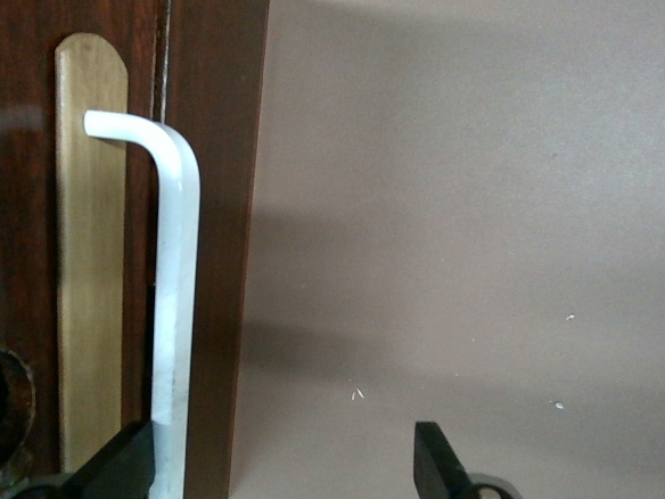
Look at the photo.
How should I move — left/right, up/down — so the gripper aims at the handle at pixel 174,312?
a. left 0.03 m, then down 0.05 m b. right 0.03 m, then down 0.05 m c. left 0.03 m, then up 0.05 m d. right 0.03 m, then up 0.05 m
c.
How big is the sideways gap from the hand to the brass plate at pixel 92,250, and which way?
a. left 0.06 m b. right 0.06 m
a.
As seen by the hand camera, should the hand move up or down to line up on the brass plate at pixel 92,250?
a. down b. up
b.
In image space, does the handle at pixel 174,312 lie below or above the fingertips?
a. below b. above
b.
